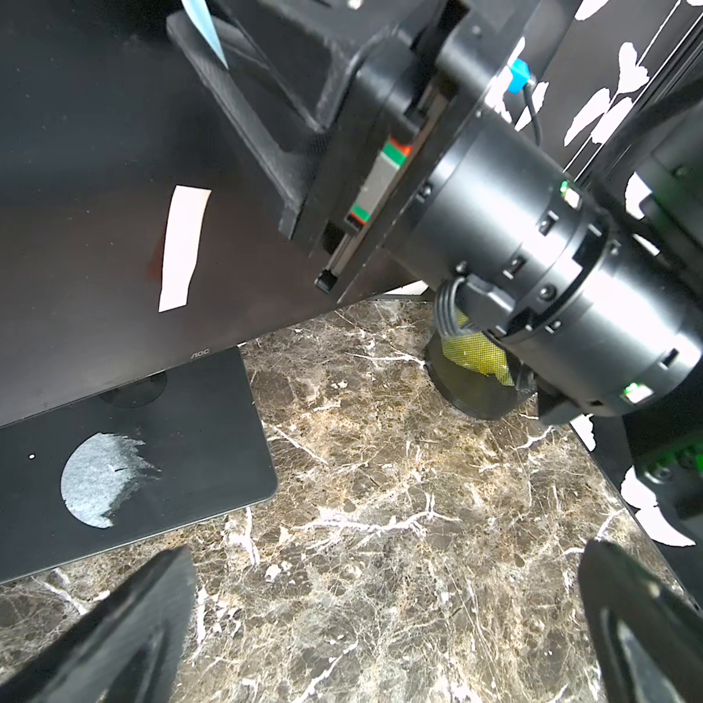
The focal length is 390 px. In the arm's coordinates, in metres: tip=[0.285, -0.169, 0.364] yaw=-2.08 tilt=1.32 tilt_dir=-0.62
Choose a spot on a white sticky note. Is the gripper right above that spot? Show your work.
White sticky note: pixel (184, 248)
Spot straight below the gripper: below the picture
Error right in the picture ≈ -0.100 m
Error up in the picture ≈ 0.175 m
Picture right, in the arm's axes = (cos(yaw), sin(yaw)) = (cos(-2.08), sin(-2.08)) = (-0.487, -0.873)
Picture up, in the arm's axes = (-sin(yaw), cos(yaw)) = (0.873, -0.487)
Move = error right × picture right + error up × picture up = -0.100 × (-0.487, -0.873) + 0.175 × (0.873, -0.487) = (0.201, 0.002) m
New position = tip + move = (0.285, -0.169) + (0.201, 0.002) = (0.486, -0.167) m
Distance to move = √(0.201² + 0.002²) = 0.201 m
Lined up (within 0.02 m)? 0.201 ≥ 0.02, so no
